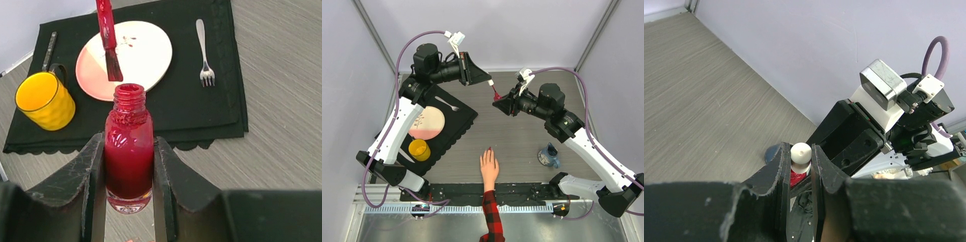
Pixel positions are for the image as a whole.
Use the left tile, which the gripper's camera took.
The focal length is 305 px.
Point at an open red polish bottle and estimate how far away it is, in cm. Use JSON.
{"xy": [128, 173], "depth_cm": 12.1}
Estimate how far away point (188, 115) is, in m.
0.54
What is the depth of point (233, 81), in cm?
55.0
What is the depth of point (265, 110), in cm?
51.3
